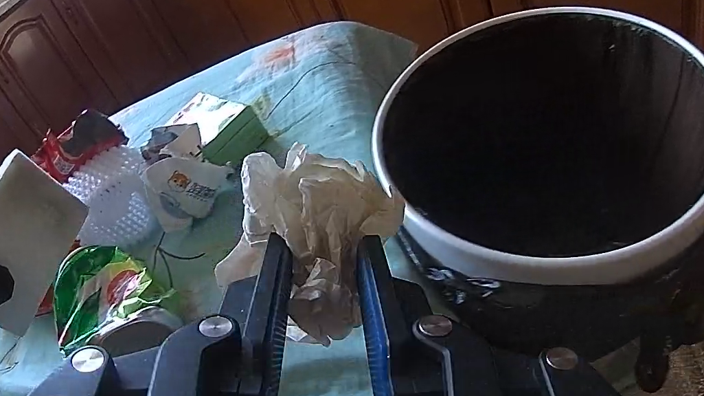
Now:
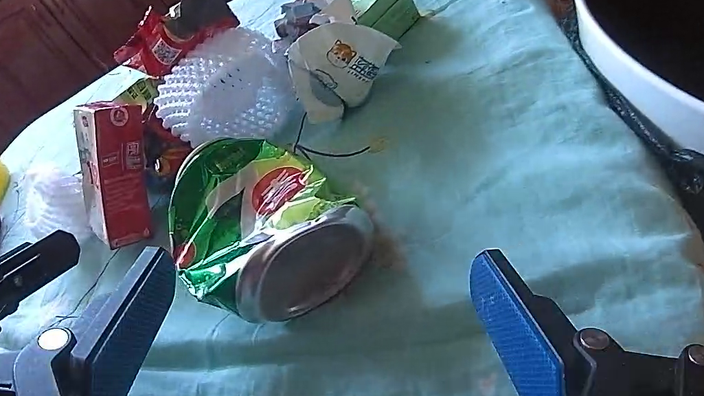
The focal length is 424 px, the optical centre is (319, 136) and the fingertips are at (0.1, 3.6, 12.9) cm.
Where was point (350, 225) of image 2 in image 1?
[156, 322]
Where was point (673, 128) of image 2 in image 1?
[431, 253]
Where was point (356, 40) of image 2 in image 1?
[190, 171]
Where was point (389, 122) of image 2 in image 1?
[225, 232]
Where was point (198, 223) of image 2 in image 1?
[72, 312]
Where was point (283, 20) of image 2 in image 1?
[148, 145]
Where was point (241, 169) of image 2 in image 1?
[100, 271]
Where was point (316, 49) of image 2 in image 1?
[160, 177]
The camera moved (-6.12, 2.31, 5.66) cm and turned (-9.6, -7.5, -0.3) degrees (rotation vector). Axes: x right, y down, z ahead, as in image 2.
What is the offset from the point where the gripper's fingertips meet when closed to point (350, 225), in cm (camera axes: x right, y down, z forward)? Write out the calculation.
In image 1: (156, 322)
Lens distortion: too large to triangulate
Depth ≈ 14.2 cm
Right of the camera = (x - centre x) · depth / focal length = (350 - 319) · 14.2 / 424 = 1.0 cm
Down from the camera = (y - centre y) · depth / focal length = (225 - 136) · 14.2 / 424 = 3.0 cm
Offset = (right, down, depth) - fingertips = (1.0, 3.0, 14.2) - (0.1, 3.6, 12.9) = (0.9, -0.6, 1.3) cm
Between the fingers? maybe
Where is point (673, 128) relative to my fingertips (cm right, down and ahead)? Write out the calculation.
In image 1: (431, 253)
Lens distortion: too large to triangulate
Depth ≈ 11.7 cm
Right of the camera ≈ 13.2 cm
Down from the camera ≈ -0.3 cm
Offset = (right, down, depth) - fingertips = (13.2, -0.3, 11.7) - (0.1, 3.6, 12.9) = (13.1, -3.9, -1.2) cm
Between the fingers? no
